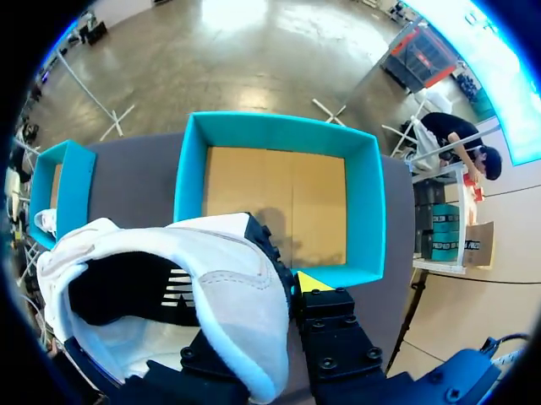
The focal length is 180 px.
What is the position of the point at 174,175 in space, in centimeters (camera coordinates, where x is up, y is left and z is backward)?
(7.6, 25.8, -36.5)

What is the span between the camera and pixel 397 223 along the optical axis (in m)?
0.489

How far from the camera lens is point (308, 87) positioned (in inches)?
55.18

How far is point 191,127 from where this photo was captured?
0.253m

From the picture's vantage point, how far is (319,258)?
414 mm

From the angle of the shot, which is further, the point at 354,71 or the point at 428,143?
the point at 354,71

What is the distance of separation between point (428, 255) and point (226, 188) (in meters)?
1.571

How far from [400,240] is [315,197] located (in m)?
0.339

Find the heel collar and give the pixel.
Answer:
(224,287)

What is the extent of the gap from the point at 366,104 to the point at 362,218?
178.3cm

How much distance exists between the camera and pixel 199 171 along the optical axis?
336mm

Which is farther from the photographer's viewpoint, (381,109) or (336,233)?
(381,109)

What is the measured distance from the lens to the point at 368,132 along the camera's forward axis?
147.6 centimetres

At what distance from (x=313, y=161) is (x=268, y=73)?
1.475 metres

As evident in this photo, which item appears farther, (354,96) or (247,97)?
(354,96)

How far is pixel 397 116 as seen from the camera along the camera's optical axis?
1.639 metres

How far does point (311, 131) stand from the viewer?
326 millimetres

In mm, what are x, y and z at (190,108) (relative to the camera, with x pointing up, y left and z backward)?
(805, 745, -1141)

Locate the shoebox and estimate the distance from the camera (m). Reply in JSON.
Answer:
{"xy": [275, 135], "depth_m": 0.344}
